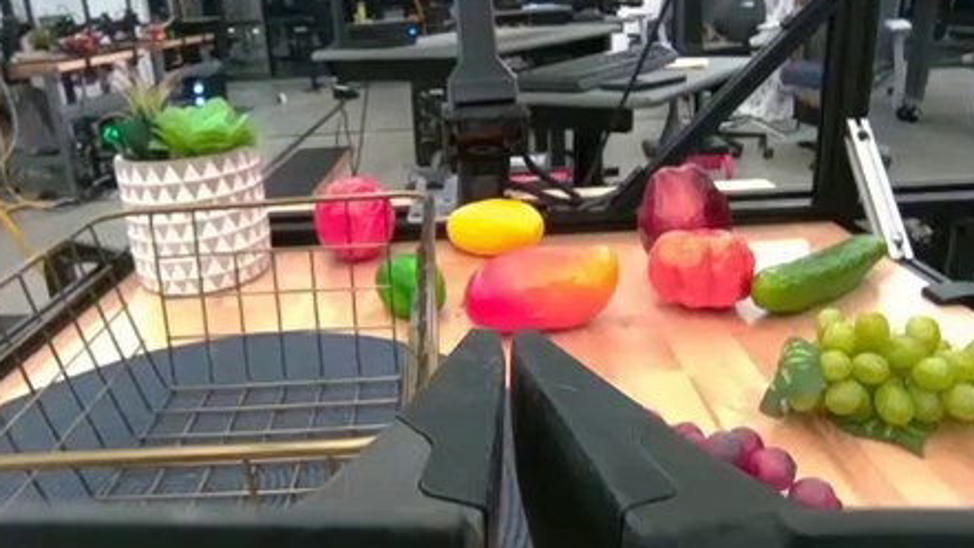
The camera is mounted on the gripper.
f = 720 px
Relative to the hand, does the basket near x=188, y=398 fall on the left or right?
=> left
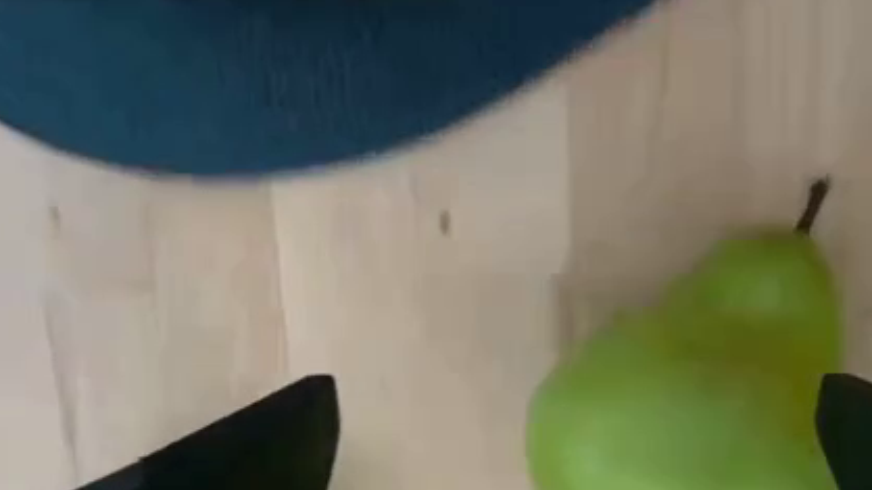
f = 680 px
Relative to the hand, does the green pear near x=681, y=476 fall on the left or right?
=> right
